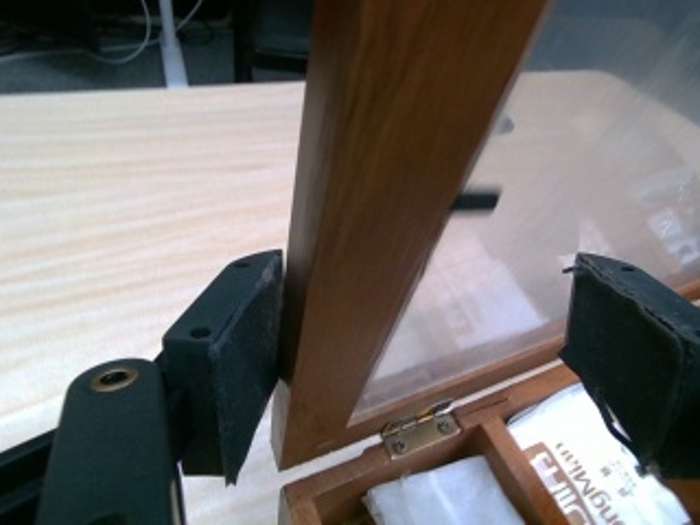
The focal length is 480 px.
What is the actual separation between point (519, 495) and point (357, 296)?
3.85 inches

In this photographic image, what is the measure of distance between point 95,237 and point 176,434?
218mm

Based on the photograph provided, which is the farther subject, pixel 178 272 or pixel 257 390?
pixel 178 272

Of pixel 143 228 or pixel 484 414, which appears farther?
pixel 143 228

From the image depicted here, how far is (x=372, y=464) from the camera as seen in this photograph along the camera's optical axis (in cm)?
13.4

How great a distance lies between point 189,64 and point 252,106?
1587mm

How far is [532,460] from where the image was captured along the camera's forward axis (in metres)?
0.153

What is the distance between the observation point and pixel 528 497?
13.1 cm

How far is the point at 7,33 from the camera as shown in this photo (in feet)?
5.630

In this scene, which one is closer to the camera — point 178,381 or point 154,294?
point 178,381

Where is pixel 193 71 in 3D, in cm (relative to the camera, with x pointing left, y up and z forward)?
(54.9, 67.9, 172.9)

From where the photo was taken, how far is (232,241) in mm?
262

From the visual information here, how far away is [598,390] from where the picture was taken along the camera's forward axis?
0.280 ft

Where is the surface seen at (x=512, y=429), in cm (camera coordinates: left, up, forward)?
(-5.5, -5.7, 15.6)

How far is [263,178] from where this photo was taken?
0.306 m

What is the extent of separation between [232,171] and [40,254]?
0.114m

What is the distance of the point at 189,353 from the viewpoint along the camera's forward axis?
68mm

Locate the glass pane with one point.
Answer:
(602, 165)
